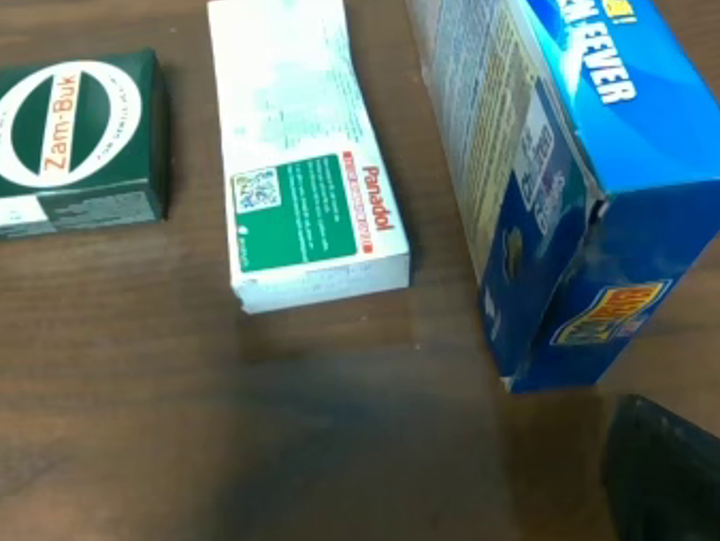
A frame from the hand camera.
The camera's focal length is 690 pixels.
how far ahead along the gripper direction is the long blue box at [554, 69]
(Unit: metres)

0.050 m

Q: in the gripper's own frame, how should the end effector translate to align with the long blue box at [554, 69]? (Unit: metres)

0.053 m to the right, 0.040 m up

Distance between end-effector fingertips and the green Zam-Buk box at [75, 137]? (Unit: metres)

0.160 m

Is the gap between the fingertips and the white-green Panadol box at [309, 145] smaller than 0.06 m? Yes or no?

No

